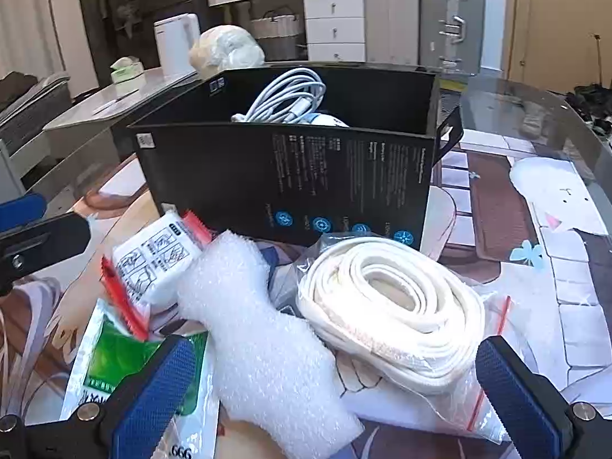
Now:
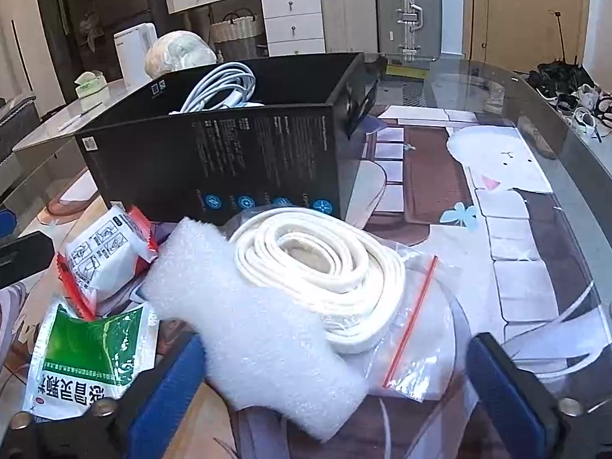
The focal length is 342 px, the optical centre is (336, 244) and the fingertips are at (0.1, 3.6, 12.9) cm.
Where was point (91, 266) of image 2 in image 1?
[146, 278]
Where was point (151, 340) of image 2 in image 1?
[214, 367]
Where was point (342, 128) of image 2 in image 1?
[434, 160]
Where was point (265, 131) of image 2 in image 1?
[357, 154]
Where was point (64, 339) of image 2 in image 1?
[112, 356]
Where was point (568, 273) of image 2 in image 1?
out of view
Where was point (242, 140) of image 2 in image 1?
[329, 161]
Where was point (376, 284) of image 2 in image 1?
[458, 324]
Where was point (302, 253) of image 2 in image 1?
[385, 285]
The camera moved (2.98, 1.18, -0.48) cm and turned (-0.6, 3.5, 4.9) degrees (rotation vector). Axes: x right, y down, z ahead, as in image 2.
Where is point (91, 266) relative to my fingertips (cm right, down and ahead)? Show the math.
Match in image 1: (146, 278)
Lens distortion: too large to triangulate
Depth ≈ 14.8 cm
Right of the camera ≈ -13.1 cm
Down from the camera ≈ 1.1 cm
From the fingertips = (right, down, depth) - fingertips = (-13.1, 1.1, 14.8) - (0.1, 3.6, 12.9) = (-13.2, -2.5, 1.9) cm
Would the fingertips close on that exact spot? no
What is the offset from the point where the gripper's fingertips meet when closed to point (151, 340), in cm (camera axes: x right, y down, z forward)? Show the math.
Match in image 1: (214, 367)
Lens distortion: too large to triangulate
Depth ≈ 13.3 cm
Right of the camera ≈ -8.3 cm
Down from the camera ≈ 4.3 cm
From the fingertips = (right, down, depth) - fingertips = (-8.3, 4.3, 13.3) - (0.1, 3.6, 12.9) = (-8.4, 0.7, 0.4) cm
Would the fingertips close on that exact spot? no
